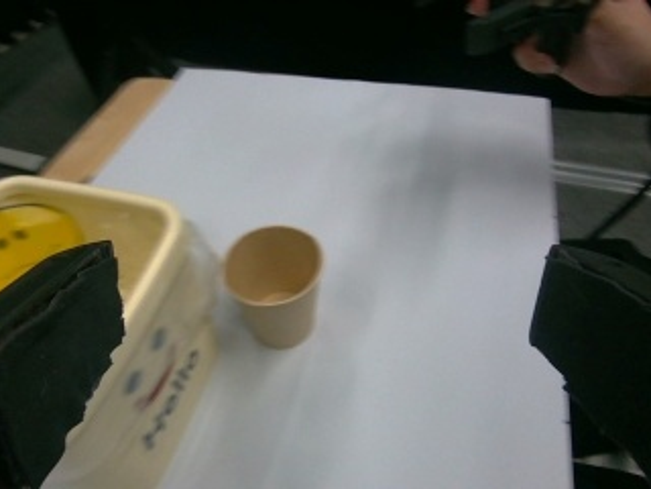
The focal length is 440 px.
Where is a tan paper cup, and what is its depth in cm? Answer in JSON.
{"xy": [273, 259], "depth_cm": 36.4}
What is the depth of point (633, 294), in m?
0.069
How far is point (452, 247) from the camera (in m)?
0.412
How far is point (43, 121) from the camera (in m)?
1.837
